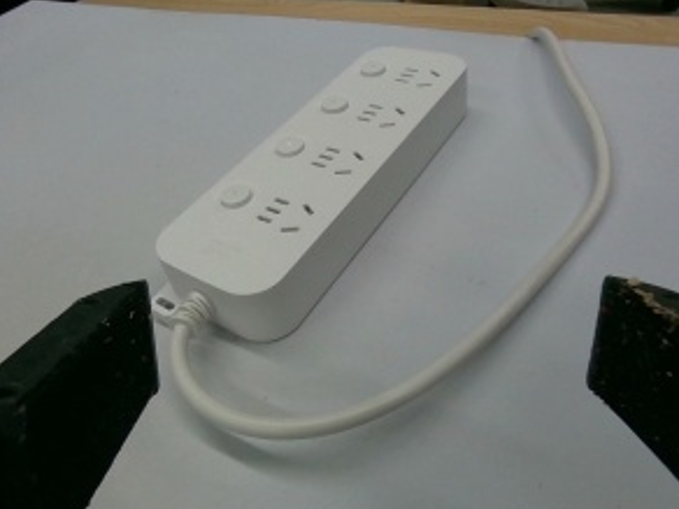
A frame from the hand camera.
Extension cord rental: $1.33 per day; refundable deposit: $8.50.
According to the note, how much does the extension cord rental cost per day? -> The rental costs $1.33 per day.
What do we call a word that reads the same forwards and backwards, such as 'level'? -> Such a word is called a palindrome.
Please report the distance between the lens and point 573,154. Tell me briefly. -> The distance between the lens and point 573,154 is 10.6 inches.
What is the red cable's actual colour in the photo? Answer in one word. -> White
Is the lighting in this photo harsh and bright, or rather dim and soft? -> The lighting is rather dim and soft.
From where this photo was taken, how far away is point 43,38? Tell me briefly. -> The distance between the lens and point 43,38 is 19.1 inches.
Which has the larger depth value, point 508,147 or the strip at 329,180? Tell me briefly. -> From the camera's viewpoint, the farther of point 508,147 and the strip at 329,180 is point 508,147.
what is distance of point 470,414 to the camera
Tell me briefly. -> Measured from the camera, point 470,414 is 7.0 inches away.
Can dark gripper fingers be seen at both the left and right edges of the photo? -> Yes, a dark gripper finger shows at each side.
